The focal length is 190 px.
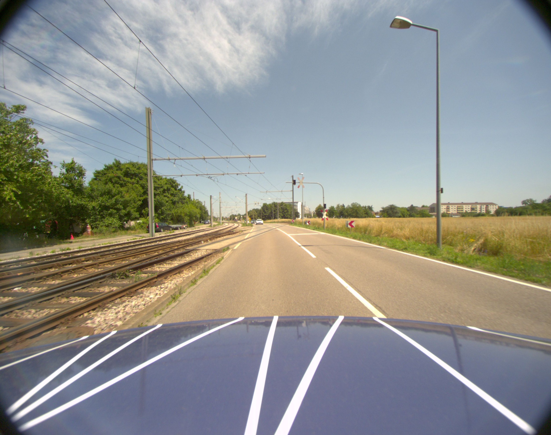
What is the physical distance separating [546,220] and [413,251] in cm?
344

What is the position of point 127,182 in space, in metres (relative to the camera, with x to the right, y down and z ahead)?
(-25.98, -6.49, 33.80)

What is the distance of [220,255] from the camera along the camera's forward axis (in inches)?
352

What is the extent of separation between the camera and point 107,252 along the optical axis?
11181 mm

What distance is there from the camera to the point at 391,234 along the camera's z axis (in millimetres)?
12059

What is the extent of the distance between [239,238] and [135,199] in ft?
80.9

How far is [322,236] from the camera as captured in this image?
15.4 meters

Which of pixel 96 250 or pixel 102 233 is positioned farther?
pixel 102 233

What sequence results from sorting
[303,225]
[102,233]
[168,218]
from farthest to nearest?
[168,218], [303,225], [102,233]

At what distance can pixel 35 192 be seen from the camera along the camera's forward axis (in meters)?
13.3

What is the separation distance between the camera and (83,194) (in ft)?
69.7

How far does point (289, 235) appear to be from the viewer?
17.5 metres

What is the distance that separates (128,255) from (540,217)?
1677cm

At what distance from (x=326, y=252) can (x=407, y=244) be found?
452 cm

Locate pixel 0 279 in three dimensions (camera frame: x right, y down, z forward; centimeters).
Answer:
(-813, 176, 570)

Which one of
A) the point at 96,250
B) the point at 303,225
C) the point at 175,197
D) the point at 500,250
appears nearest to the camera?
the point at 500,250

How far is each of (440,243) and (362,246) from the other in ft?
10.9

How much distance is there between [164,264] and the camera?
301 inches

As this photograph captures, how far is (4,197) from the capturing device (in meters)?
11.0

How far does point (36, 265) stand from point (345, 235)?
16.6 meters

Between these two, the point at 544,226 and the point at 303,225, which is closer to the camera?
the point at 544,226

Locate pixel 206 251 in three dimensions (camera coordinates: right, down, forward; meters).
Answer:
(-3.53, 1.61, 9.80)

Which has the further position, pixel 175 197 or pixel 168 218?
pixel 175 197
